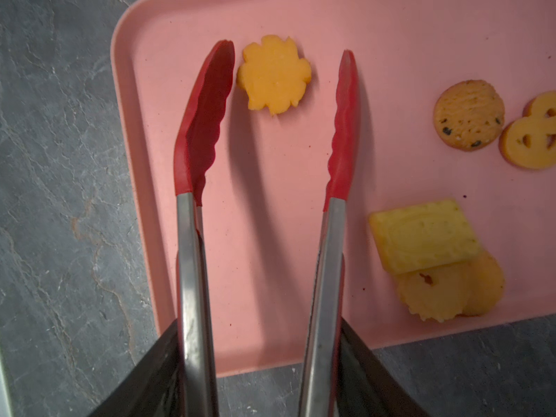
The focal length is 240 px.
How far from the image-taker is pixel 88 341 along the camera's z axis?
150mm

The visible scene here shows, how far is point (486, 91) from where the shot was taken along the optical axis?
155 mm

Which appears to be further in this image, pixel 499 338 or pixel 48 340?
pixel 499 338

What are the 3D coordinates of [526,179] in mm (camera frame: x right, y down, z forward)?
(161, -18, 166)

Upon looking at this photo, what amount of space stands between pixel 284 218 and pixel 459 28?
0.16 m

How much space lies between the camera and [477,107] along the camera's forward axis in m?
0.15

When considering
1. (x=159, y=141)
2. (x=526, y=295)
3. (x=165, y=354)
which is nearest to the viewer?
(x=165, y=354)

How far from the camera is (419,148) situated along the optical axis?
6.28 inches

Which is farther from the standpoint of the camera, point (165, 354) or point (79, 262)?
point (79, 262)

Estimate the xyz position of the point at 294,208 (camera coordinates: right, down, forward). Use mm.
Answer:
(10, -1, 155)

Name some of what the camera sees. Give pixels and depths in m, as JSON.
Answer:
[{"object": "pink tray", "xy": [256, 224], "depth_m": 0.154}, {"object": "flower-shaped cookie", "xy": [273, 74], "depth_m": 0.139}]

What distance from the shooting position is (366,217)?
15.9 cm

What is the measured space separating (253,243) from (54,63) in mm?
172

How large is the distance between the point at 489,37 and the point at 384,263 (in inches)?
6.07

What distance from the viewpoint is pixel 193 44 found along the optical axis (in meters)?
0.15

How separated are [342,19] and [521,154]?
0.14 meters

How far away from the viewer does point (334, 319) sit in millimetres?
72

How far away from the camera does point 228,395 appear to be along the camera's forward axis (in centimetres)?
15.8
